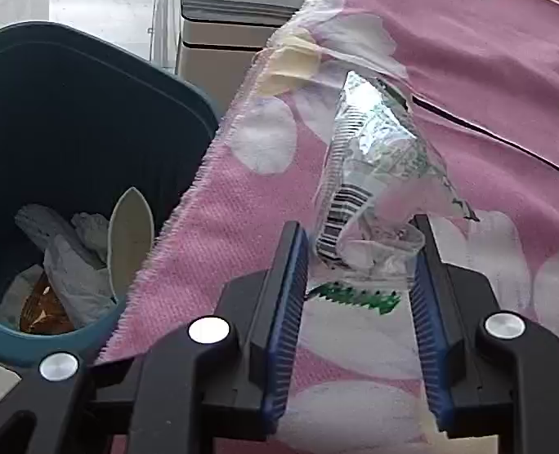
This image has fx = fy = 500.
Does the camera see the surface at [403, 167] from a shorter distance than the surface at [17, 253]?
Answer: yep
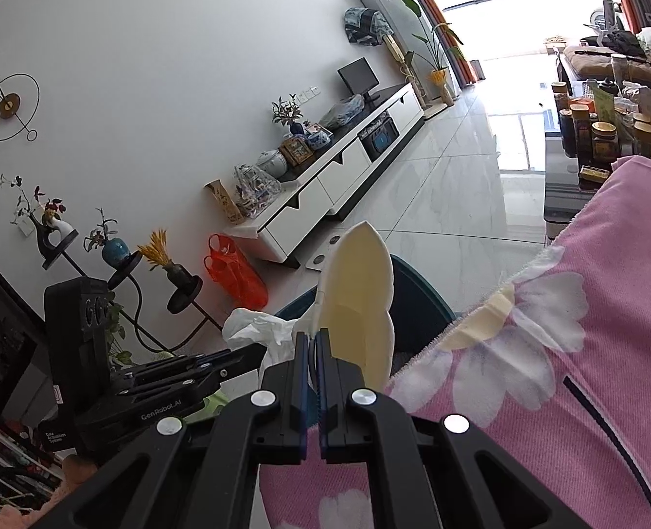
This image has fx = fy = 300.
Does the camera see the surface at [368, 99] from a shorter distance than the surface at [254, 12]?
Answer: nope
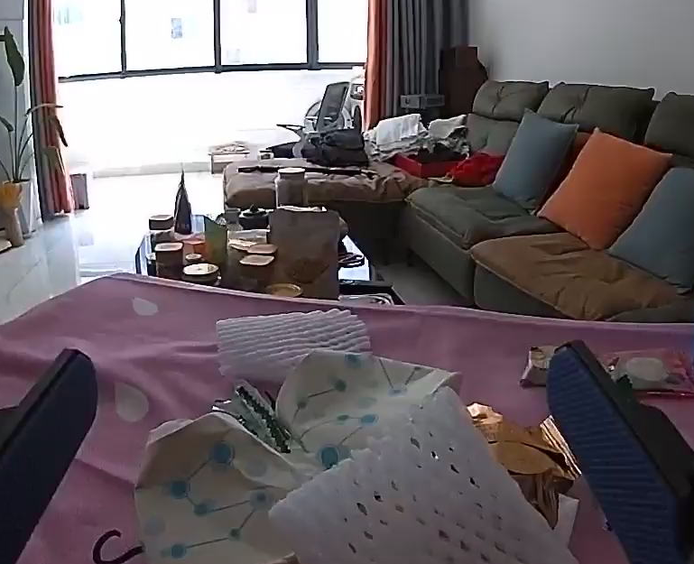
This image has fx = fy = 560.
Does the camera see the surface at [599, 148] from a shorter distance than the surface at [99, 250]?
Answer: yep
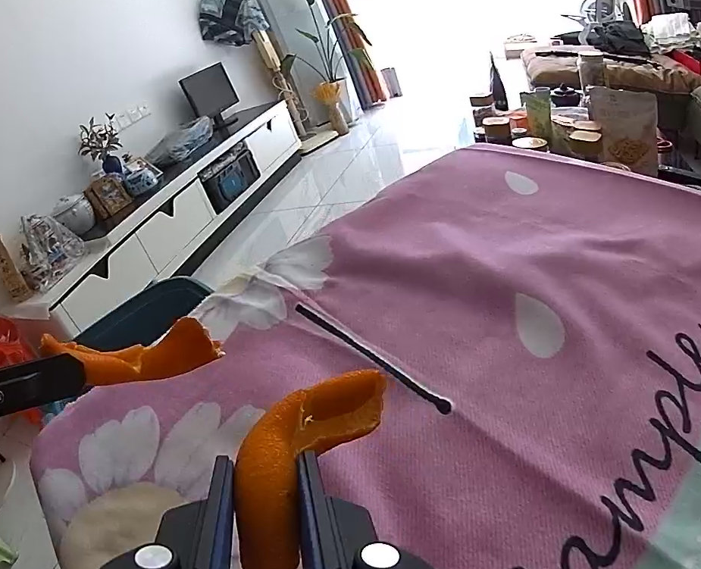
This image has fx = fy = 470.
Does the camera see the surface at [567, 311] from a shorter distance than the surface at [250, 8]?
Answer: yep
